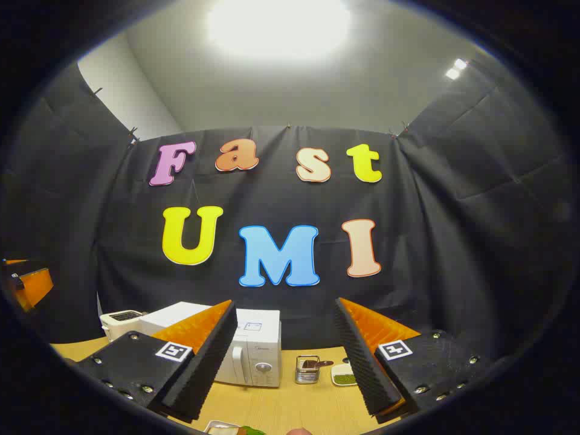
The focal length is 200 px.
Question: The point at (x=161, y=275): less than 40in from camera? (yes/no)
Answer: yes

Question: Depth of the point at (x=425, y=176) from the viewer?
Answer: 32.9in

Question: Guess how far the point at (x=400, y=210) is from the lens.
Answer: 35.1in

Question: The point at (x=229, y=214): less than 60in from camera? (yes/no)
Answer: yes

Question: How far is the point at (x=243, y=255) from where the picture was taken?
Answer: 31.6in

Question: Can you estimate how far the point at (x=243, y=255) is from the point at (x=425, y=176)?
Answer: 40.4in

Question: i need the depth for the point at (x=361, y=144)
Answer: 41.2in

